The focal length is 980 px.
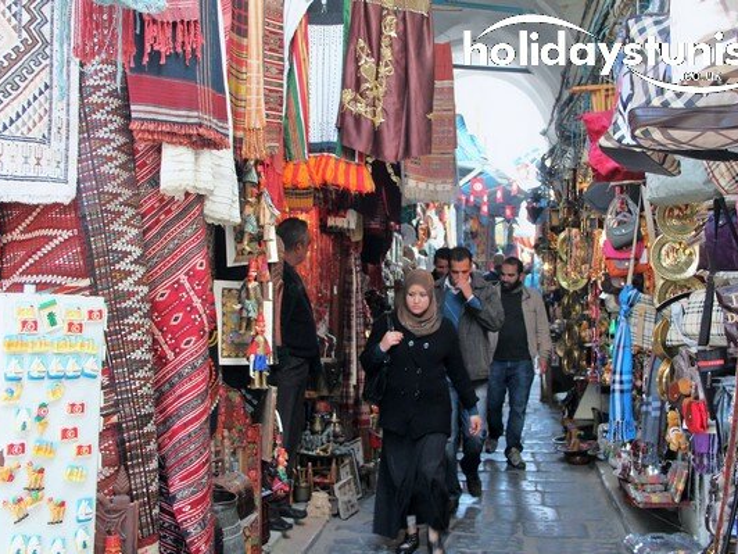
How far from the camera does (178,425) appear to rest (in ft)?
12.8

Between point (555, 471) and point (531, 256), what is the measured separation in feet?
44.3

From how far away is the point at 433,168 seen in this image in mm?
6789

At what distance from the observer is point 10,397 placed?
2790 mm

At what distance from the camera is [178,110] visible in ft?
11.7

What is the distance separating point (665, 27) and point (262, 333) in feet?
7.31

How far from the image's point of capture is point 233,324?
15.2 ft

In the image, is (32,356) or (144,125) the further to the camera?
(144,125)

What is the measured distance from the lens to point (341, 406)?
7.92 m

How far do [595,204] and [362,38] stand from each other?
2.75m

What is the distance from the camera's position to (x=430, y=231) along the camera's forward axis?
47.1 ft

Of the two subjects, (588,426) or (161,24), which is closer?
(161,24)

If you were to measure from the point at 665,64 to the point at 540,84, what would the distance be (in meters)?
13.7

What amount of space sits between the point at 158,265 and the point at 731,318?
7.25 ft

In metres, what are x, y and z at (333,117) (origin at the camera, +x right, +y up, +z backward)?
(-0.20, 0.88, -5.43)

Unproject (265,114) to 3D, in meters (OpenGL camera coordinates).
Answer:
(-0.46, 0.73, -4.40)

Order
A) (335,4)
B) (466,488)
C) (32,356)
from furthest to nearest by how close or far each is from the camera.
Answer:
(466,488) > (335,4) > (32,356)

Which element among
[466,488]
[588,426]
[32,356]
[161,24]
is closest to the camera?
[32,356]

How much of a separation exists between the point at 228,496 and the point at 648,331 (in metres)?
2.91

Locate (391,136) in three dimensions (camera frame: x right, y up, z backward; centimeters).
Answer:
(13, 82, -575)

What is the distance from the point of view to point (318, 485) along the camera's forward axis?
7.00m

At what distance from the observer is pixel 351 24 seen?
563 cm

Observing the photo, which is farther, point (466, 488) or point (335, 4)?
point (466, 488)
